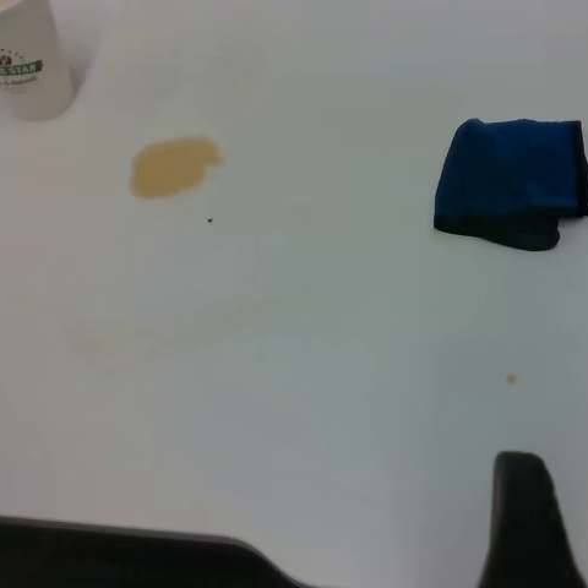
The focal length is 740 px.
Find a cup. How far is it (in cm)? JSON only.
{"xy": [34, 76], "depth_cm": 61.2}
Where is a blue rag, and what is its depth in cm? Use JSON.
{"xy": [516, 177], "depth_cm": 60.3}
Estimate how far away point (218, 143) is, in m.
0.636
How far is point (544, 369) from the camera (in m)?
0.519
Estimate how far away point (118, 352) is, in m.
0.526
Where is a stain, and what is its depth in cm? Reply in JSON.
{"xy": [173, 165], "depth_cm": 62.3}
